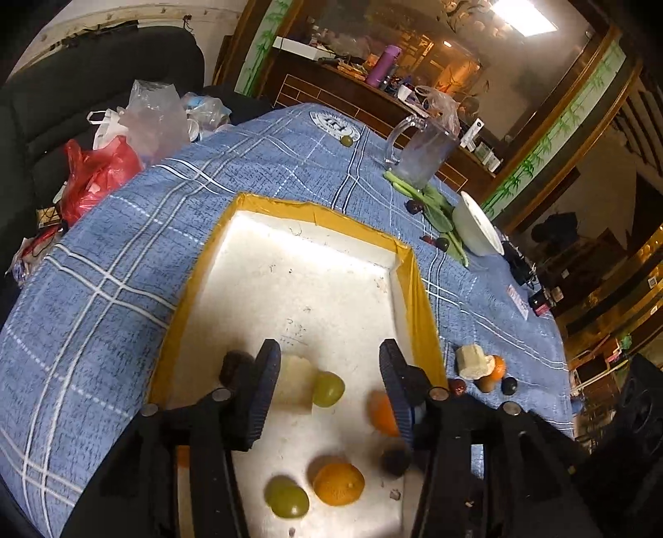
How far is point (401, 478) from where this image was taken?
154 mm

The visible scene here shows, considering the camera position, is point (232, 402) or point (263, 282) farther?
point (263, 282)

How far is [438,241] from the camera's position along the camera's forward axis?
0.380m

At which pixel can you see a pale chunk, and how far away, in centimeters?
[295,382], 14.2 centimeters

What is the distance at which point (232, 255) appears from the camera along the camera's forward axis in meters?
0.208

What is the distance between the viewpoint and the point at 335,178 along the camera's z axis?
34.6 centimetres

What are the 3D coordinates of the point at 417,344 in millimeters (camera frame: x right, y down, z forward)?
(78, 58, 213)

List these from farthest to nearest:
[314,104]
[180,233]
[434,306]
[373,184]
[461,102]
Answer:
[461,102], [314,104], [373,184], [434,306], [180,233]

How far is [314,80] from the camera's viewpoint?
87.4cm

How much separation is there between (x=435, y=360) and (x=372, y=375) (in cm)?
5.5

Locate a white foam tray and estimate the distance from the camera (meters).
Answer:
(314, 265), 0.245 meters

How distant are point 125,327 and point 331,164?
35.7 centimetres

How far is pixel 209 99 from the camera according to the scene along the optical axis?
66.2cm

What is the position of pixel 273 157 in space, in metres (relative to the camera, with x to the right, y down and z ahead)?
(-0.078, -0.166, 0.312)

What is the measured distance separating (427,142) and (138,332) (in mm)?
492

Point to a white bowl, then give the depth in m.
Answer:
(476, 225), 0.389 m

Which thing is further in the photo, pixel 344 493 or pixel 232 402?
pixel 344 493

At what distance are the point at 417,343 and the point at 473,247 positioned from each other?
1.009 feet

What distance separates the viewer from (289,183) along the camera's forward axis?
290mm

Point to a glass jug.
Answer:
[422,149]

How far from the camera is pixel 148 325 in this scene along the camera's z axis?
14.1 centimetres
